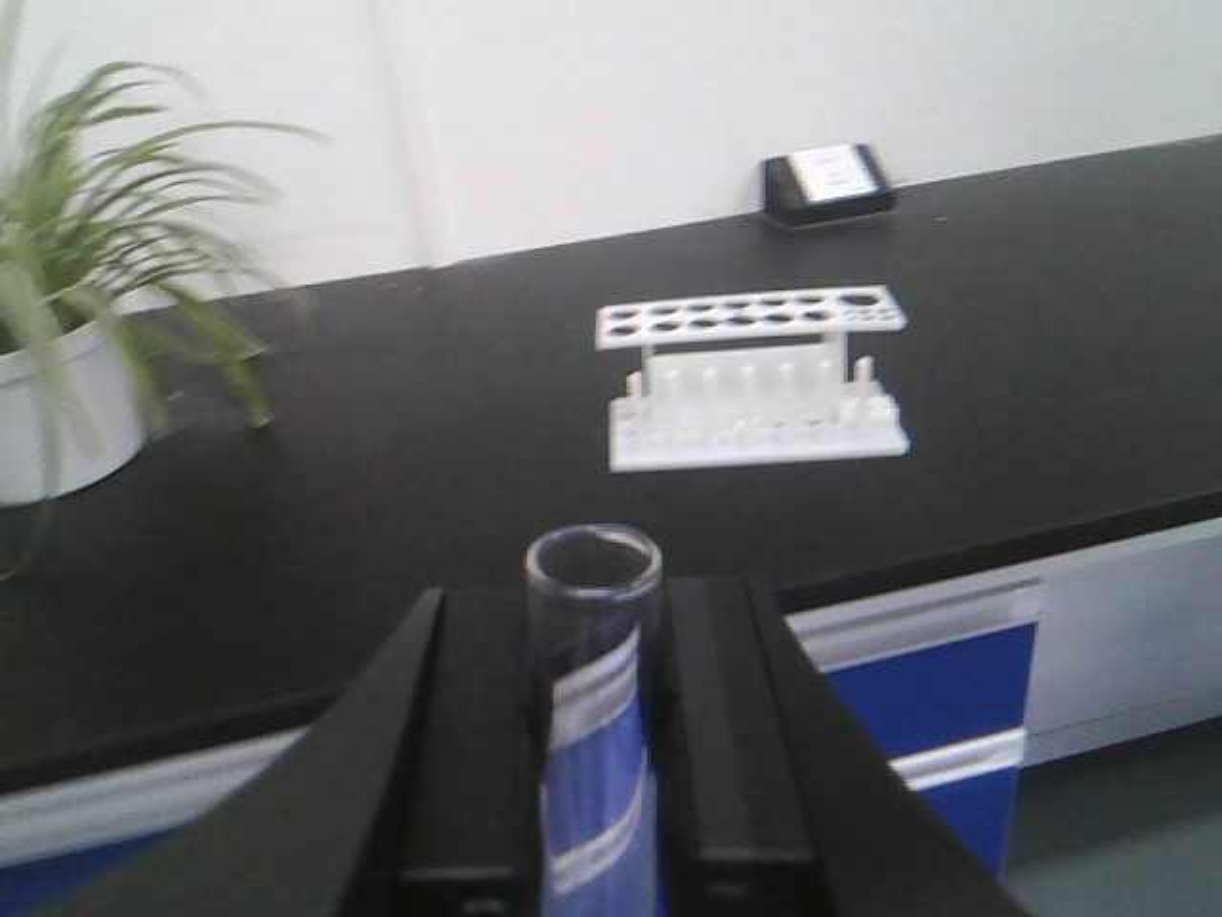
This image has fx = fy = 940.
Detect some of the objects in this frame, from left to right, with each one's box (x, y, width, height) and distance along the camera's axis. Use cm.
- white tube rack: [596, 285, 313, 187], 72.6 cm
- black electronic device: [762, 143, 133, 86], 119.0 cm

